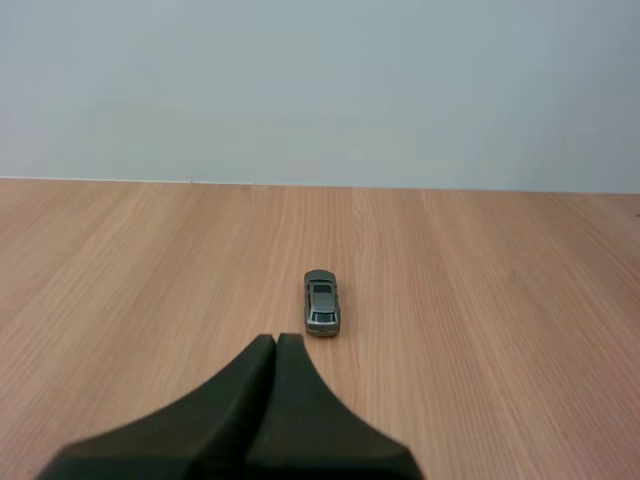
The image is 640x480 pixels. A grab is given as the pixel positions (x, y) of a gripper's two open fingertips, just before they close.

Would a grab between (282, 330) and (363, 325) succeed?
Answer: Yes

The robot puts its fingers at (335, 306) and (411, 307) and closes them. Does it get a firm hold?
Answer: No

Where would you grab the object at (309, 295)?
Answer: [[291, 306], [350, 304]]

